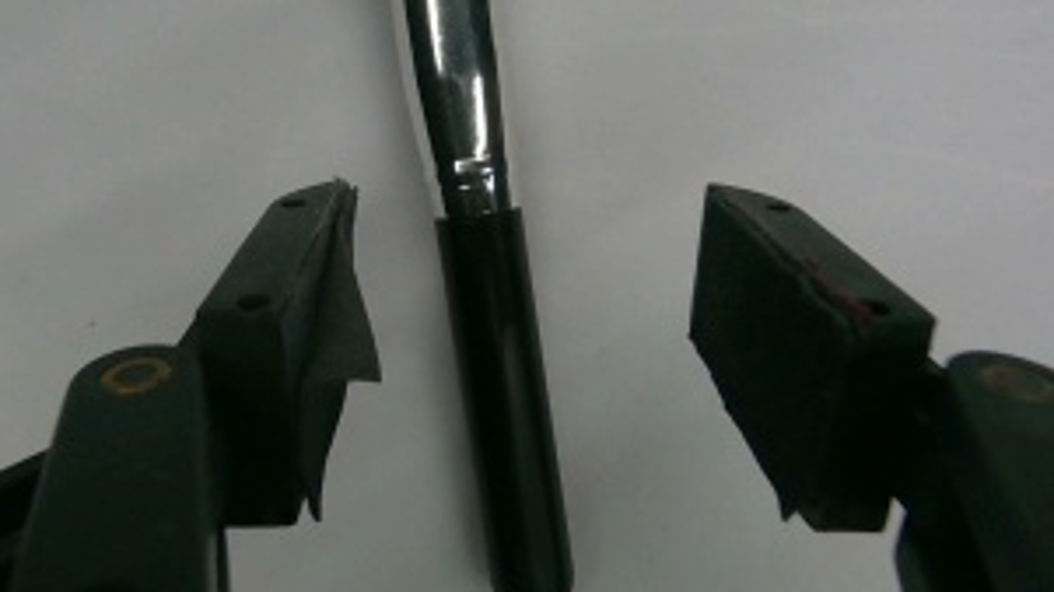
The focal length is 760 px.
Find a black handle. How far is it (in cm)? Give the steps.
Position in the image: (484, 260)
Endpoints: (469, 421), (549, 409)
Size in pixels = √((549 - 469)² + (421 - 409)²) = 81 px
Real size ≈ 1.5 cm
Depth = focal length · real size / size in pixels = 760 · 1.5 / 81 = 14.1 cm
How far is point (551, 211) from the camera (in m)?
0.153
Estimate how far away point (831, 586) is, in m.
0.156
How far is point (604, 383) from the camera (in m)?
0.154
